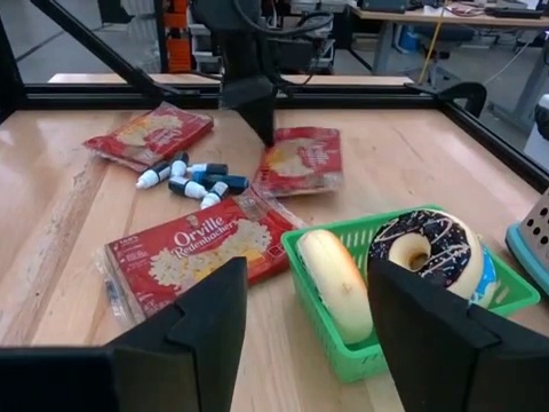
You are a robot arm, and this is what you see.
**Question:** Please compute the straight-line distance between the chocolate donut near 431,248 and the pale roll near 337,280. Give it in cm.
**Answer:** 7.4 centimeters.

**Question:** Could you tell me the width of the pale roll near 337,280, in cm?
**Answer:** 2.9 centimeters.

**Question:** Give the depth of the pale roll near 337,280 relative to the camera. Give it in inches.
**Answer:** 9.0 inches.

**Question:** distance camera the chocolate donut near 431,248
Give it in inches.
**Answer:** 9.9 inches.

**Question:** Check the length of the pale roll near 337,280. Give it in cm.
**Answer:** 7.7 centimeters.

